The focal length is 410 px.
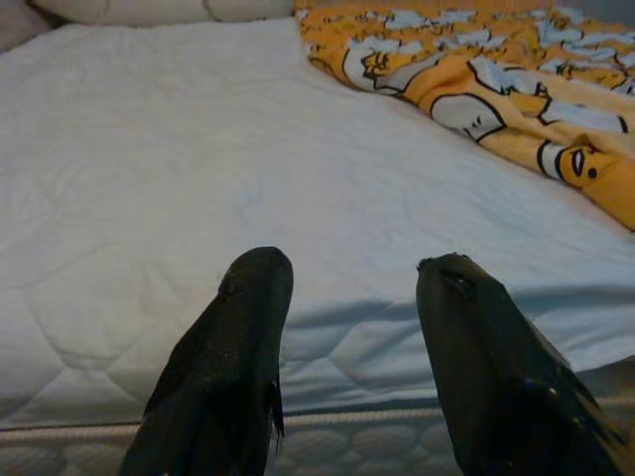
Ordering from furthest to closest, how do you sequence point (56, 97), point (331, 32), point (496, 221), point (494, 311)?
point (331, 32) > point (56, 97) > point (496, 221) > point (494, 311)

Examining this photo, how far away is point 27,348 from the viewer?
1.139ft

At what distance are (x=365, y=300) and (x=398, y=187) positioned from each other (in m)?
0.18

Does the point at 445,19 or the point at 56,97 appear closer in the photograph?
the point at 56,97

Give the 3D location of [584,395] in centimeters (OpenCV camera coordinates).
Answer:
(4.0, 2.3, 6.2)

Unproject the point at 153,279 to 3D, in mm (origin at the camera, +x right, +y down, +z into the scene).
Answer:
(-160, 34, 390)

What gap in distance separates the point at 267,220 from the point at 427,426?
264mm

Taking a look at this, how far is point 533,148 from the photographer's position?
50.4 centimetres

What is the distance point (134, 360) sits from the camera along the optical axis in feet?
1.13

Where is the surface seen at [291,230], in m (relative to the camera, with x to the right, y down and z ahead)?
(-0.032, -0.013, 0.437)

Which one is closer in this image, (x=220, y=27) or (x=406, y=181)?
(x=406, y=181)

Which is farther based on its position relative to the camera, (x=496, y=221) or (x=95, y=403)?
(x=496, y=221)

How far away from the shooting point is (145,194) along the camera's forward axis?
49.3 cm

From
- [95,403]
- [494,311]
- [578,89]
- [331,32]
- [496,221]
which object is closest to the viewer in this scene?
[494,311]

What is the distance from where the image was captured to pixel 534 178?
1.633 ft

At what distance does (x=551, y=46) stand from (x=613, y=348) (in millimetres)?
817

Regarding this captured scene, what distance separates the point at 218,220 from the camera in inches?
17.91

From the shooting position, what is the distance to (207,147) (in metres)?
0.58

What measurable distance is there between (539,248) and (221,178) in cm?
37.1

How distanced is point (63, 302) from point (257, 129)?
36.6cm

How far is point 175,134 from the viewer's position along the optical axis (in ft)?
2.02

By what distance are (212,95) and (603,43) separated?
878 millimetres

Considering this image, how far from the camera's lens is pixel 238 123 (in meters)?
0.64
